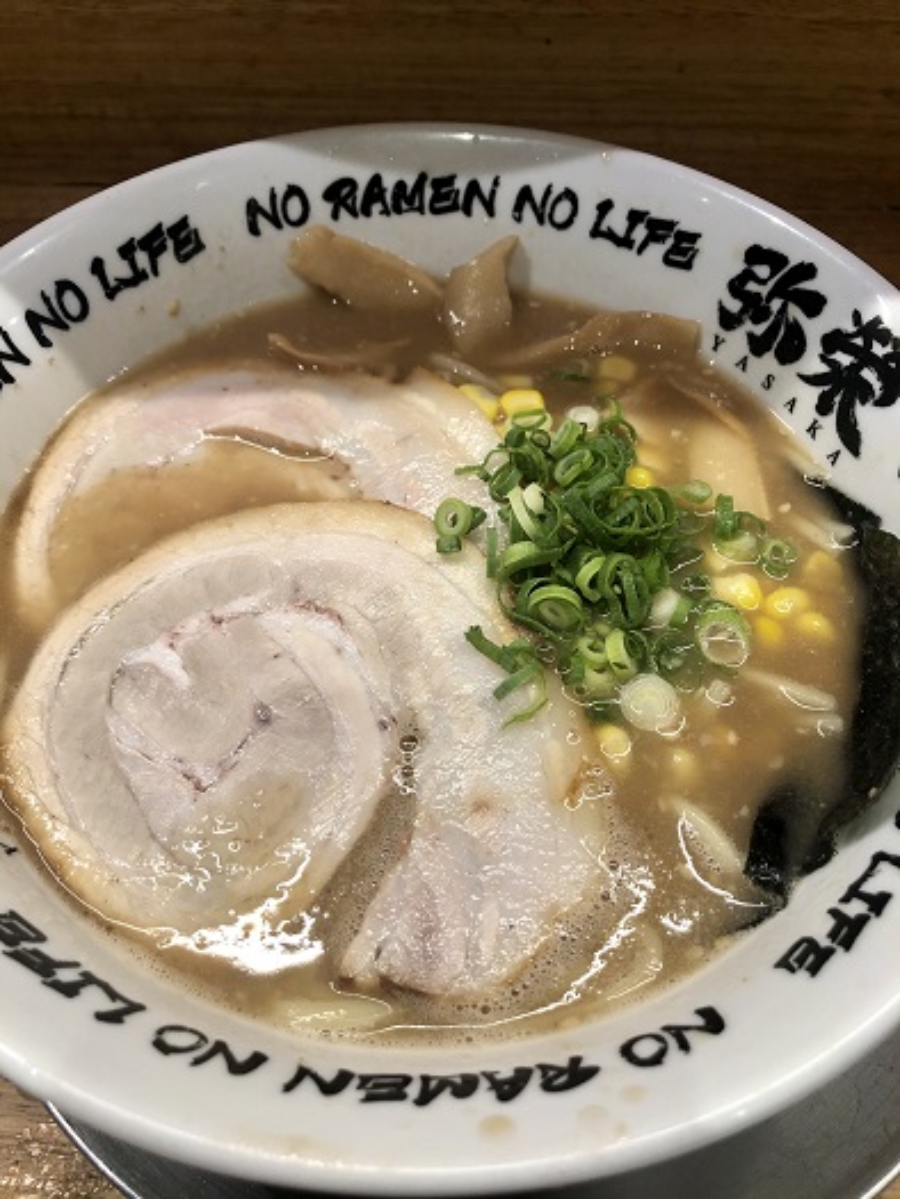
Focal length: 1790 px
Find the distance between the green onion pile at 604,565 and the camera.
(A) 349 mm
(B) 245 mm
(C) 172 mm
(A)
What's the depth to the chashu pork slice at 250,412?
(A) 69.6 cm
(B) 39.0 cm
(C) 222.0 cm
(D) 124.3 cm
(B)
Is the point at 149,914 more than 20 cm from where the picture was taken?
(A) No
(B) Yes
(B)
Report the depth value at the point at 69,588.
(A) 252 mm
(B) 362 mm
(B)
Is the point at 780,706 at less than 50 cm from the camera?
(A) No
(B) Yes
(B)
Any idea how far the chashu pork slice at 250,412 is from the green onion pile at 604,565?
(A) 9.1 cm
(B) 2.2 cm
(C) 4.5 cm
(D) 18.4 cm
(A)
